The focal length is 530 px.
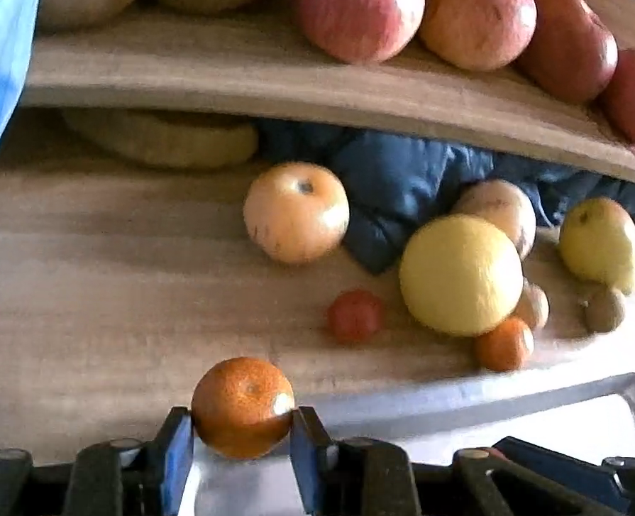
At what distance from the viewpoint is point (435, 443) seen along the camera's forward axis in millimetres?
220

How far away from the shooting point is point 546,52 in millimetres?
269

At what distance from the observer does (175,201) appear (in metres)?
0.254

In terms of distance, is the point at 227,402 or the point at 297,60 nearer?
the point at 227,402

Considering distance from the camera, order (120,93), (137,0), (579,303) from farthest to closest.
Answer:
(579,303)
(137,0)
(120,93)

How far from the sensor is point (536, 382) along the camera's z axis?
0.788ft

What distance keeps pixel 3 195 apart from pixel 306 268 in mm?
157

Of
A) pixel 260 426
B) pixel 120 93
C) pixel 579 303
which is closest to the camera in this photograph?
pixel 260 426

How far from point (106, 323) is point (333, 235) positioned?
106 mm

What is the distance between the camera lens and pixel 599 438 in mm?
250

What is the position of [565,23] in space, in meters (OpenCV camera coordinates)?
(0.146, -0.134, 0.256)

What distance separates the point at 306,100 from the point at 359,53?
3.5 centimetres

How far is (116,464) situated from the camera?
8.4 centimetres

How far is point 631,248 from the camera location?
0.277 meters

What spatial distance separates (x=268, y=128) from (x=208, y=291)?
89mm

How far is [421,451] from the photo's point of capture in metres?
0.216

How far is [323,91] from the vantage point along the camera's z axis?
0.230 metres

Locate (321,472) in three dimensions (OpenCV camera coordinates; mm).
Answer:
(2, 44, 103)

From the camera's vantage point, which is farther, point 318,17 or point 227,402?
point 318,17

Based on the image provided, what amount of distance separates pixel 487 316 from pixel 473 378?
2.9 cm

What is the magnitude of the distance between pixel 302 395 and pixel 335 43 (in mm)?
156

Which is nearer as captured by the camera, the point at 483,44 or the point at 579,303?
the point at 483,44

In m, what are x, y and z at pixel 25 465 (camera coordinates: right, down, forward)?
(-0.053, 0.038, 0.080)
